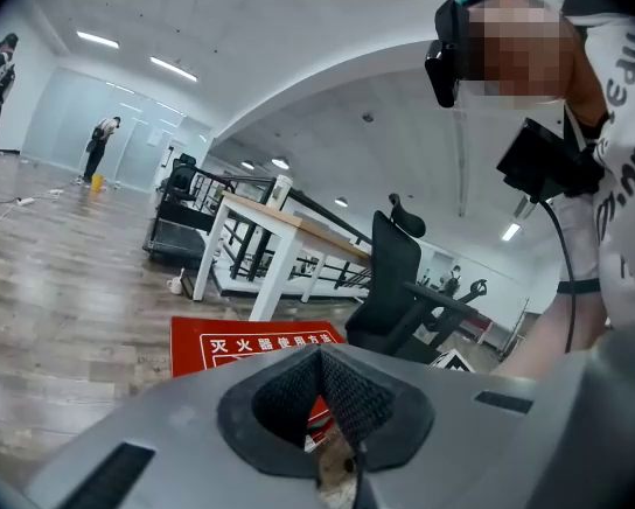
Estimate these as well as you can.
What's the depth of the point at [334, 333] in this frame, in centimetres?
41.4 centimetres
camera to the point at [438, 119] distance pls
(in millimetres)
2225 millimetres
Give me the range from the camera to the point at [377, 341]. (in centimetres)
68.7 centimetres
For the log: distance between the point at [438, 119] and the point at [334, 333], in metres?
3.673 metres
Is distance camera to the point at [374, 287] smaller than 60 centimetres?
No
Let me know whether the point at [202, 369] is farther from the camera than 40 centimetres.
No
